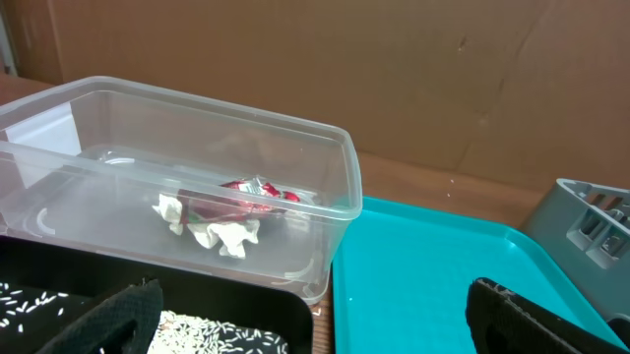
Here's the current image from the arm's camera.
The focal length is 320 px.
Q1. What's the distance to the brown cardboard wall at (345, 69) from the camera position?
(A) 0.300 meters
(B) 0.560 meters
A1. B

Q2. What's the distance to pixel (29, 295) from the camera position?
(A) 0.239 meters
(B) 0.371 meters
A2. A

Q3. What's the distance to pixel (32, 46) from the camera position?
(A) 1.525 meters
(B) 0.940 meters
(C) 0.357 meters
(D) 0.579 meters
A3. D

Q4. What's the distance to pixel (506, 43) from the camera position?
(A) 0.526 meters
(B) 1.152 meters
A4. A

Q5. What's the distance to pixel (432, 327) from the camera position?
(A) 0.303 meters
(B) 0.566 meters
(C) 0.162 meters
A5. A

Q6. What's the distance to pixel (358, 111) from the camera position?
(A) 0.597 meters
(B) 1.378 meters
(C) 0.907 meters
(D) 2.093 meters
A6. A

